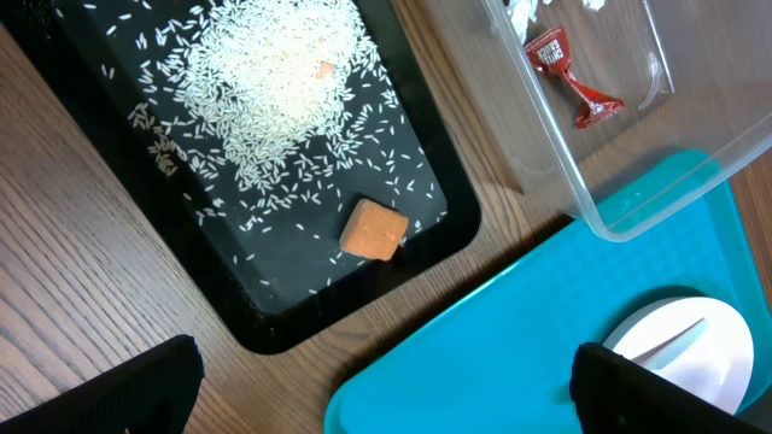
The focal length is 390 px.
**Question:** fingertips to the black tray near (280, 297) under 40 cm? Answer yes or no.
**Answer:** yes

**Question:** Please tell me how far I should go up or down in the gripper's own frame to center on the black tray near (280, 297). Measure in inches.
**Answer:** down: 4.3 in

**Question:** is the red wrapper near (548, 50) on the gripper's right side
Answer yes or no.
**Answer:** yes

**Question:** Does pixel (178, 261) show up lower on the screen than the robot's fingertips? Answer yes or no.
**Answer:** no

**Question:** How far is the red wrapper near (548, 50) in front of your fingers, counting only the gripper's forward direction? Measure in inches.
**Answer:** 9.1 in

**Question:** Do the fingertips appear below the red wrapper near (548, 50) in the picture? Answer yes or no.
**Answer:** yes

